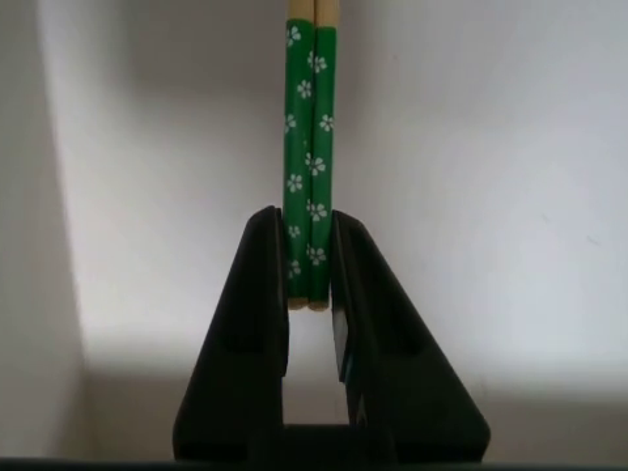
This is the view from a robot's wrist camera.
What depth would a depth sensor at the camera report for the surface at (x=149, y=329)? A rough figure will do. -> Looks like 0.21 m.
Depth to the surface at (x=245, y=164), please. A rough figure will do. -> 0.19 m from the camera.
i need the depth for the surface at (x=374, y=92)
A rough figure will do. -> It's about 0.18 m away.
